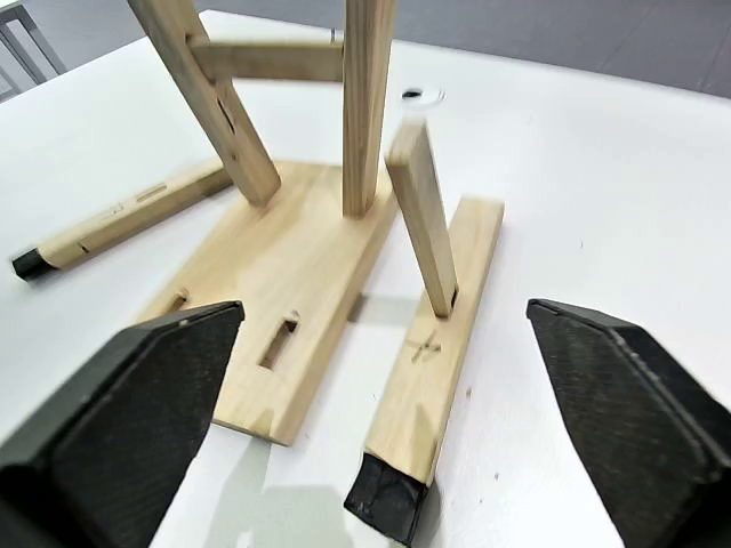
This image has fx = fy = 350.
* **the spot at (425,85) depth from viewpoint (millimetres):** 455
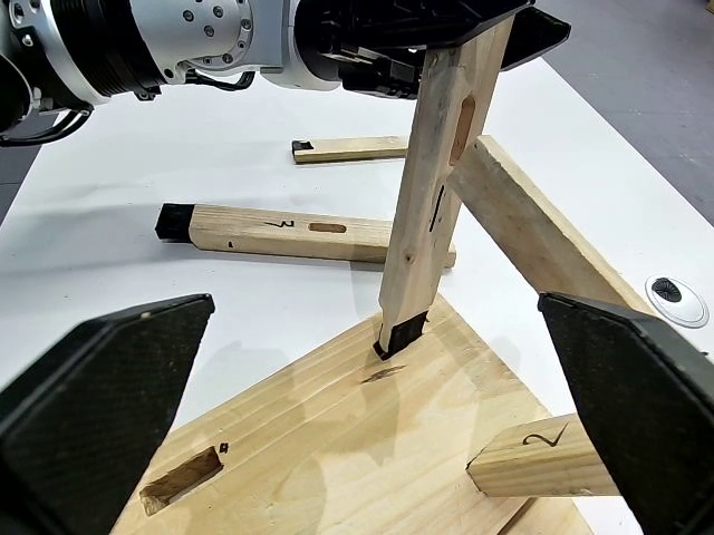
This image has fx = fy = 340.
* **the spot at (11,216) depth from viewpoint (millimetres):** 287
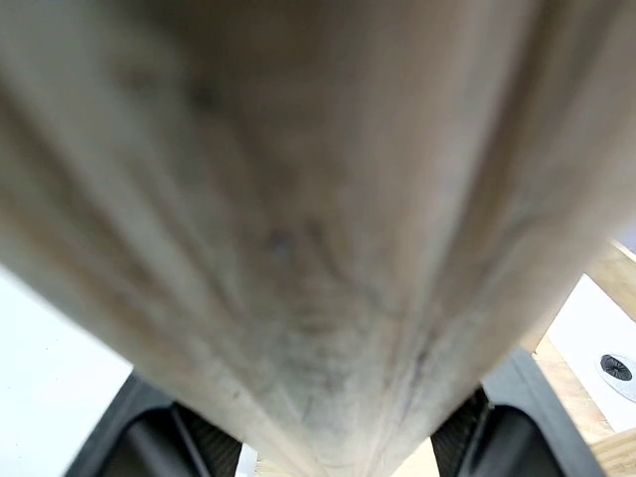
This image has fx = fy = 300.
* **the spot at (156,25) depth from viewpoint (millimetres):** 37
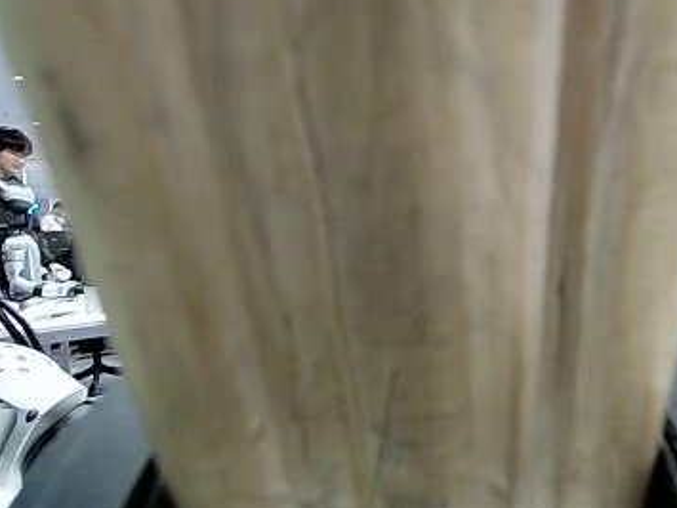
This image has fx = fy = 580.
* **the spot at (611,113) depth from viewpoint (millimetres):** 43
